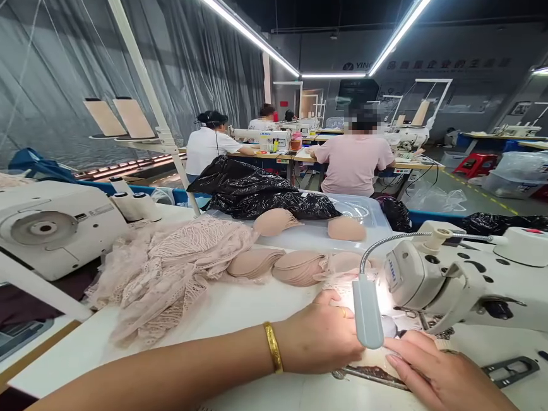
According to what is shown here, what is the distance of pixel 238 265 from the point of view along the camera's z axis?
0.400 metres

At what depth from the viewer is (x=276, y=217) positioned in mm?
519

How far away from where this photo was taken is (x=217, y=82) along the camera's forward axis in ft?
11.225

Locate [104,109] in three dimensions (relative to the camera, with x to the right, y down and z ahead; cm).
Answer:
(-42.3, -31.8, 54.3)

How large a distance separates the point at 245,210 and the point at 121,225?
29.2 cm

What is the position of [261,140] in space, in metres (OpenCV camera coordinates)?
(-0.098, -0.713, 1.668)

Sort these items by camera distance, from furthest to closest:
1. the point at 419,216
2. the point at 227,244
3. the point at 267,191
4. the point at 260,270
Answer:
the point at 419,216, the point at 267,191, the point at 227,244, the point at 260,270

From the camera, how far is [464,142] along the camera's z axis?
333.8 centimetres

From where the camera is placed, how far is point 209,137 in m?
1.392

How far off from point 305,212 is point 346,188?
81.3 centimetres

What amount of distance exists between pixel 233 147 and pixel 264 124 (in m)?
1.102

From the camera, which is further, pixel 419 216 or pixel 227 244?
pixel 419 216

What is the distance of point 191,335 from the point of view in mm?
297

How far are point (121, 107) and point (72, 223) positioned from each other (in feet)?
1.125

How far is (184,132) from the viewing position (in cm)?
322.1

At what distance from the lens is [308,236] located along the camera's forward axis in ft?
1.694

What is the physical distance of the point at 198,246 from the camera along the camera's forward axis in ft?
1.426

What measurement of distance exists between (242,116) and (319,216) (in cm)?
458.7

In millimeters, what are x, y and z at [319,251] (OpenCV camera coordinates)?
(108, 142, 442)

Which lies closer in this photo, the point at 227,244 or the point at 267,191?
the point at 227,244

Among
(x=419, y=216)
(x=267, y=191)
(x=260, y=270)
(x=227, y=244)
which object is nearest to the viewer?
(x=260, y=270)

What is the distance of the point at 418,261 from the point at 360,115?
5815 mm
